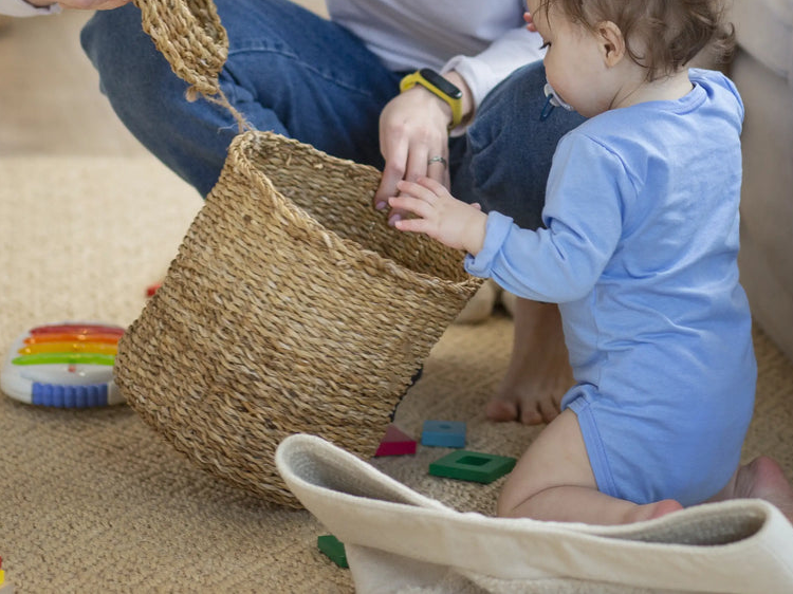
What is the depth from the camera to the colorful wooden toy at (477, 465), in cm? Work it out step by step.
Opposite edges: (432, 461), (510, 472)
Actual span across the line of sight ≈ 7.2 cm
Span in the image = sqrt((510 - 432)^2 + (472 - 461)^2) = 79 px
Focal length ≈ 3750 px
Depth = focal length * actual span / span in the image = 3750 * 7.2 / 79 = 341.8 cm
